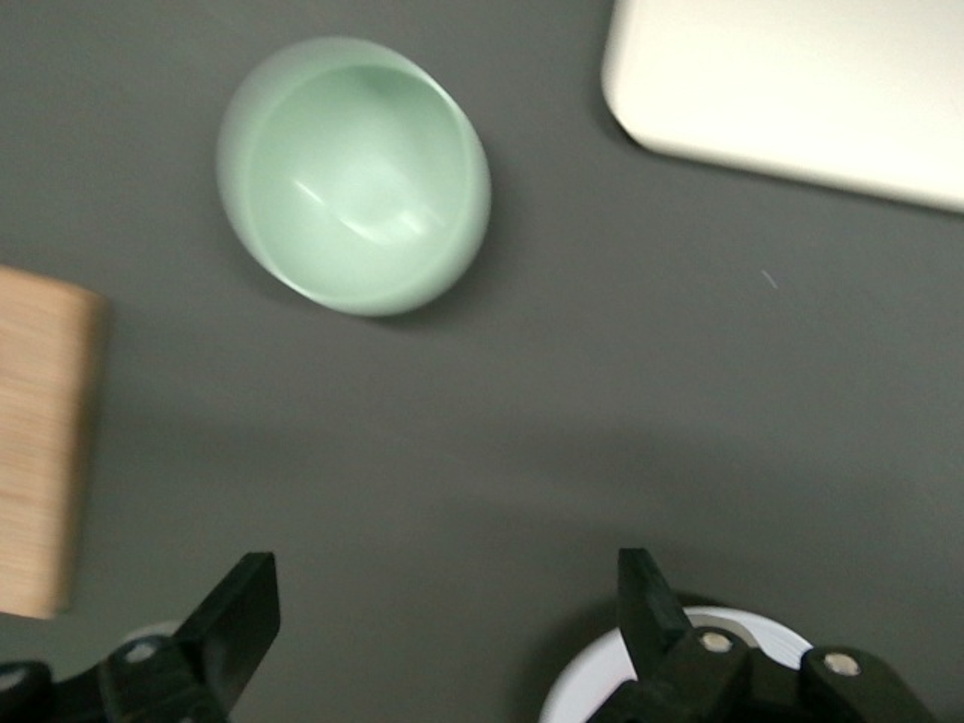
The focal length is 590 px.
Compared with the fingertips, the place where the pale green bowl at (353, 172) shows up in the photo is higher.
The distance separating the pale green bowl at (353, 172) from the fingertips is 28 cm.
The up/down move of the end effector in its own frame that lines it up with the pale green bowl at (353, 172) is 16 cm up.
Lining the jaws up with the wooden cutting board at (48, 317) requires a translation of 27 cm left and 8 cm up.
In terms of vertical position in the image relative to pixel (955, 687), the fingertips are further up.
